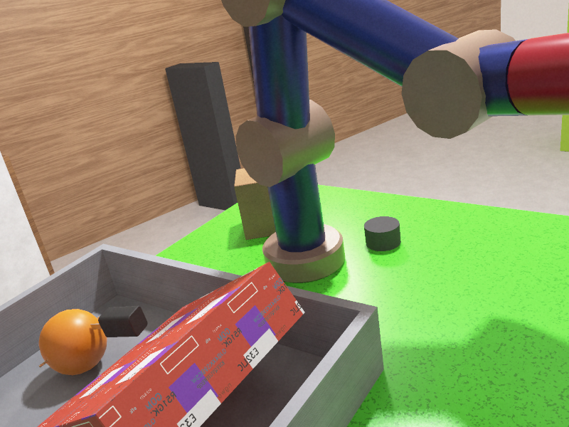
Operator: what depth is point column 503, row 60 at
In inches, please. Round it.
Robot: about 18 inches
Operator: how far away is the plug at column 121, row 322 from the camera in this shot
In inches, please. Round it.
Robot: about 22 inches
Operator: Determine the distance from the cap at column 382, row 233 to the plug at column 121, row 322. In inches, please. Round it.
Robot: about 14 inches
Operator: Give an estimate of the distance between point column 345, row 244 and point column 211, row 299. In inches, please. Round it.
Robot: about 12 inches
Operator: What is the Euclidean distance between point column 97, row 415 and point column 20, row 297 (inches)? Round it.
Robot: about 13 inches
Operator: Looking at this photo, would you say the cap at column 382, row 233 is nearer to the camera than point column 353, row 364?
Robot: no
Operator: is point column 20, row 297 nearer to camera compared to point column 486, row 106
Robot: no
